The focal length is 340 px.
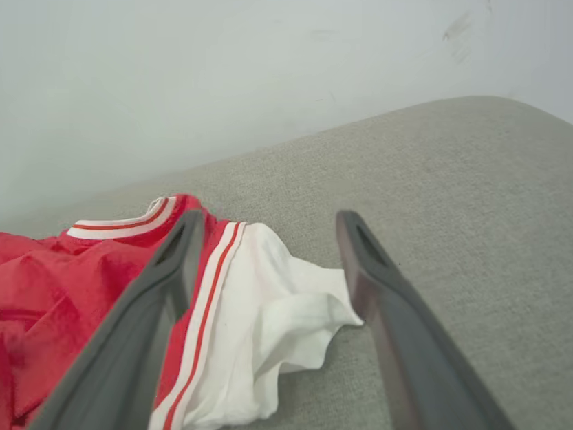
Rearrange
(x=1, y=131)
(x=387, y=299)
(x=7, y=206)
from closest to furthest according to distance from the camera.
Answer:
(x=387, y=299) < (x=1, y=131) < (x=7, y=206)

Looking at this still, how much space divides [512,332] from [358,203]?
0.433 feet

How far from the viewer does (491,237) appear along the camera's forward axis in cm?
22.6

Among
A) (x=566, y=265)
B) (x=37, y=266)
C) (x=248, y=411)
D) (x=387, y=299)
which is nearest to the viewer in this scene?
(x=387, y=299)

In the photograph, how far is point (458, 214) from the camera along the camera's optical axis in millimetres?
246

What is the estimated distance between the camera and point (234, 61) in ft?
1.588

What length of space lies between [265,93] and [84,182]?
345 millimetres

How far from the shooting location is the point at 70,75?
0.452m

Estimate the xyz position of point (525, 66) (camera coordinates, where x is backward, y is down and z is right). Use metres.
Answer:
(-0.574, -0.254, 0.407)

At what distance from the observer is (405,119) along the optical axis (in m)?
0.376

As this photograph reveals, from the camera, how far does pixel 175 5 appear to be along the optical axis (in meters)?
0.428

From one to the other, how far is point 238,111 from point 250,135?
46 mm

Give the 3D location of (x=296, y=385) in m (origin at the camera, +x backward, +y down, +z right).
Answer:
(-0.177, 0.088, 0.005)

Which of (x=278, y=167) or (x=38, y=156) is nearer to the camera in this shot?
(x=278, y=167)

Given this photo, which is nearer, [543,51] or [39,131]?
[39,131]

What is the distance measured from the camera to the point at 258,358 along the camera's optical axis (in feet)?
0.538

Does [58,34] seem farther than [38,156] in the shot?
No

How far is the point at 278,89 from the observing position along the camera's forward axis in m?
0.521

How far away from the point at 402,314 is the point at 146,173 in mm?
564

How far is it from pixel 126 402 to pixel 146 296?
0.072ft

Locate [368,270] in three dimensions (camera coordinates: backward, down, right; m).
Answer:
(-0.086, 0.014, 0.020)

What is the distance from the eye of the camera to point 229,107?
0.524 meters

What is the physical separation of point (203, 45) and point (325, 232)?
0.362 metres
